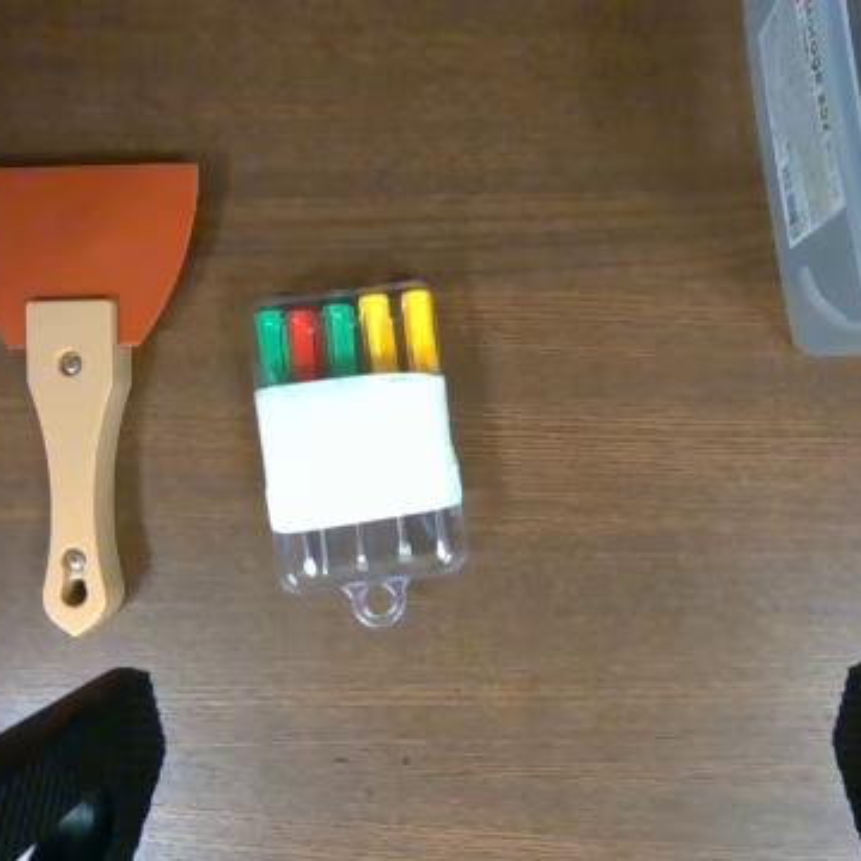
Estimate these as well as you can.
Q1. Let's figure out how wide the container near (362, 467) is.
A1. Approx. 6.8 cm

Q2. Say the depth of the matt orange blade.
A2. Approx. 29.9 cm

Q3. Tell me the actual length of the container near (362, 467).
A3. Approx. 13.0 cm

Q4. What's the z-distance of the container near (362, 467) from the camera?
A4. Approx. 28.2 cm

